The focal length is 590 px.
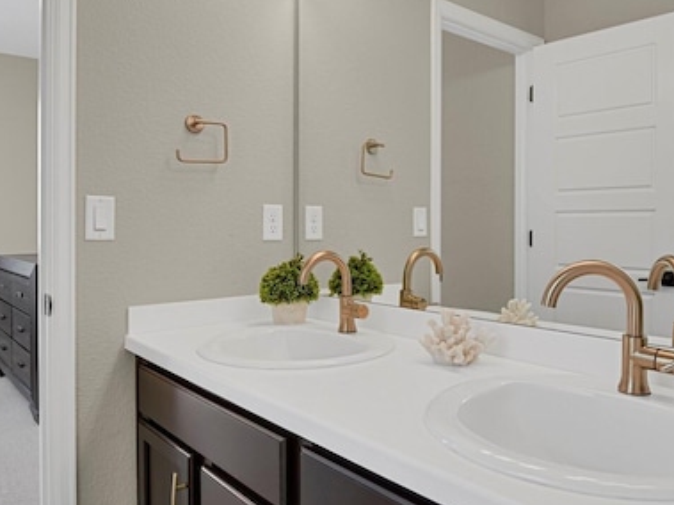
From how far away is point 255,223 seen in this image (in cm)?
194

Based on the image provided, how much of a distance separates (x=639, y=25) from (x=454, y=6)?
52 centimetres

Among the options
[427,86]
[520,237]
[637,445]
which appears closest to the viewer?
[637,445]

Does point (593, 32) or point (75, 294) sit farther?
point (75, 294)

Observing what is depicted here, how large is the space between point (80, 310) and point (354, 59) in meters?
1.11

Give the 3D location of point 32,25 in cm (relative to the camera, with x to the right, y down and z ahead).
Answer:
(-231, -173, 440)

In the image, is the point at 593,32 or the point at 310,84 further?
the point at 310,84

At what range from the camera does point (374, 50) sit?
1806 millimetres

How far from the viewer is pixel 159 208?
1722mm

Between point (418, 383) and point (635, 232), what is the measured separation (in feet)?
1.73

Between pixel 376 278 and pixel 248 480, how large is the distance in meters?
0.77

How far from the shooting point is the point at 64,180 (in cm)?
154

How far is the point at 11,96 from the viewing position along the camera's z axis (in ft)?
17.2

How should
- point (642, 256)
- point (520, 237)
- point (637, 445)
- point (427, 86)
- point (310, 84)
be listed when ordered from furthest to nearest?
1. point (310, 84)
2. point (427, 86)
3. point (520, 237)
4. point (642, 256)
5. point (637, 445)

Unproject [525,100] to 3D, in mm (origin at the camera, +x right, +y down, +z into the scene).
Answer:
(443, -358, 1351)

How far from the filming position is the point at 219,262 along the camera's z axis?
1860 millimetres

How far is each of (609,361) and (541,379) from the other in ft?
0.53

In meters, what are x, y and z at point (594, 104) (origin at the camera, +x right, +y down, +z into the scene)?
(0.55, -0.32, 1.23)

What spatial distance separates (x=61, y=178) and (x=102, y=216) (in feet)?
0.47

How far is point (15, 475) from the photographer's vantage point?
2.79 meters

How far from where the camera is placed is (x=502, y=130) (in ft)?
4.68

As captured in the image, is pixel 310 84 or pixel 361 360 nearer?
pixel 361 360

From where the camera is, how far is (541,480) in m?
0.69
